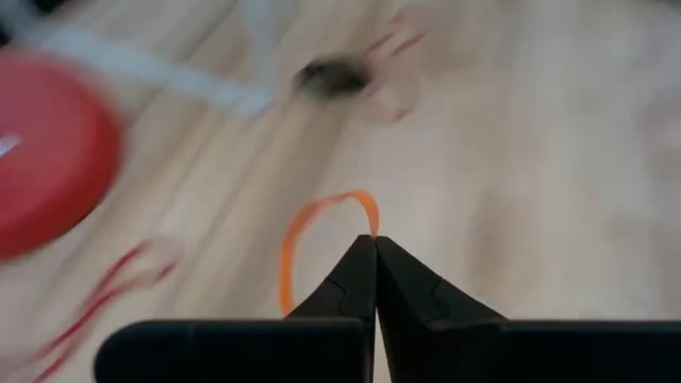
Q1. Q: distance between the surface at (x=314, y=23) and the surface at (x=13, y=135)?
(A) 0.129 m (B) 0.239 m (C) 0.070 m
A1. B

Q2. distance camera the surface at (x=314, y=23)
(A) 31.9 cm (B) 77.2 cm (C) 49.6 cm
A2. A

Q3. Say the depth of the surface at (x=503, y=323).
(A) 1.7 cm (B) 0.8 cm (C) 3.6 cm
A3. C

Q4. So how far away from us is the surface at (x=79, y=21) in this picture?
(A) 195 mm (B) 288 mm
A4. B

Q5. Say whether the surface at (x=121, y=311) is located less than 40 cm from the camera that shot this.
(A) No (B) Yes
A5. B

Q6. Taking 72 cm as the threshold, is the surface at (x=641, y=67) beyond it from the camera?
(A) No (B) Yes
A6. A

